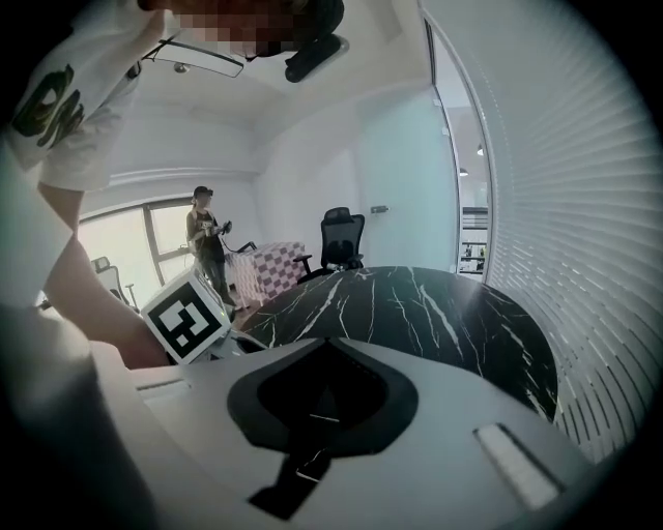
In this picture, how far from the camera is the spot at pixel <359, 127>, in m?

1.54 m

Is the spot at pixel <265, 298> farther from the camera than the spot at pixel <379, 258>? Yes or no?

no

How long would a straight line from the spot at pixel <379, 258> to the spot at pixel <287, 339> be, in m?

1.72 m

Which is further off, the spot at pixel <241, 143> or the spot at pixel <299, 258>?

the spot at pixel <241, 143>

Find the depth of the spot at pixel <455, 173>. Use m.

1.22 m

How far is the spot at pixel <287, 339> from me, looking through this camera, in m?

0.37 m

